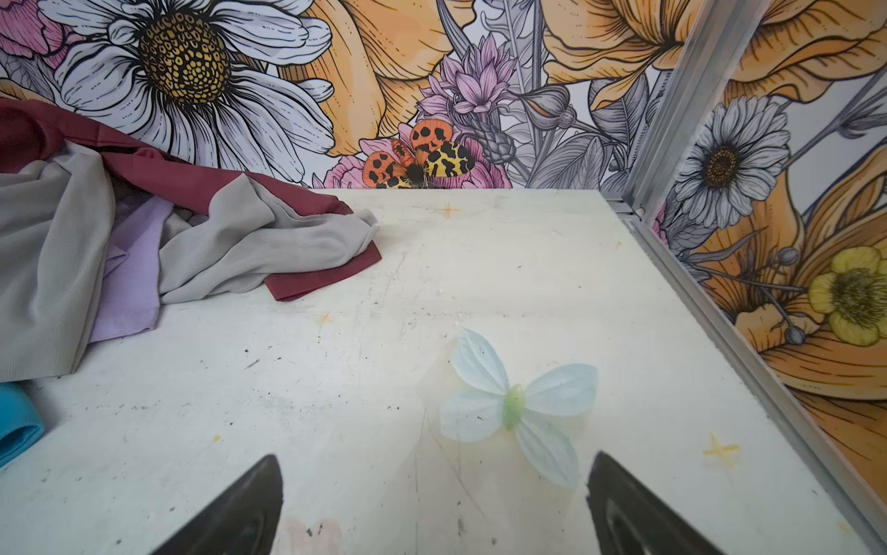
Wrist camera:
Prompt: Is the pixel column number of the maroon cloth at (x=143, y=164) lower than that of the image's centre column?
Response: yes

Prompt: If you stood in front of the camera looking at it, would the maroon cloth at (x=143, y=164) be on your right?
Response: yes

